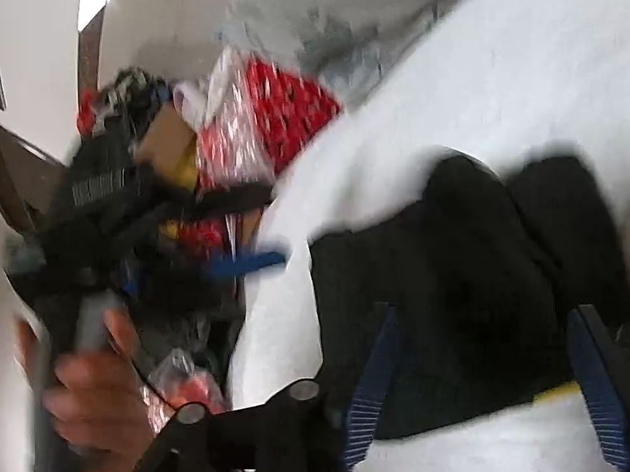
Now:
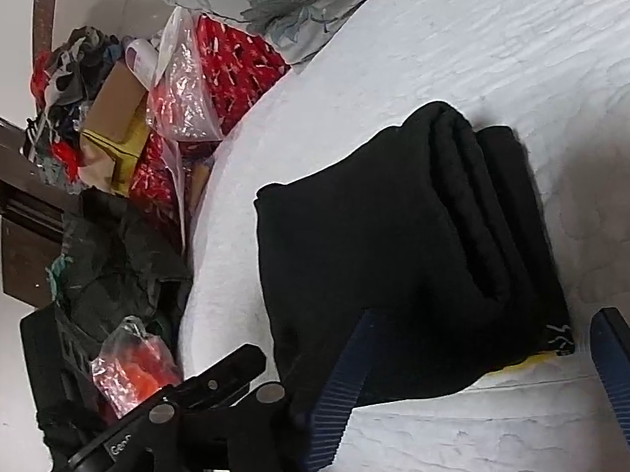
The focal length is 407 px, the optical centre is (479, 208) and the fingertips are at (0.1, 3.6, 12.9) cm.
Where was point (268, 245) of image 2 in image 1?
[324, 284]
